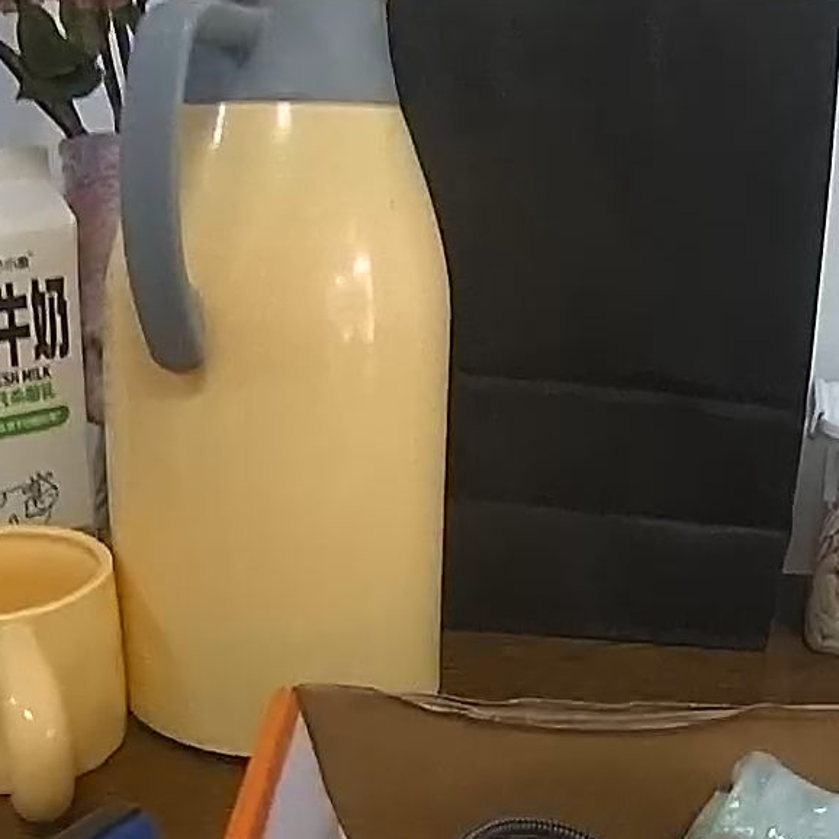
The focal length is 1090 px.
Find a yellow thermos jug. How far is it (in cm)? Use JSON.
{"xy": [276, 385], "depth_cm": 37.3}
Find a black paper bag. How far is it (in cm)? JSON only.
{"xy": [623, 142], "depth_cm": 47.9}
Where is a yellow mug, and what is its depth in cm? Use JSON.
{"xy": [2, 627], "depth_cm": 35.2}
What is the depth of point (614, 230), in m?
0.493
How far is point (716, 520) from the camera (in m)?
0.530
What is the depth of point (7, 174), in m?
0.457
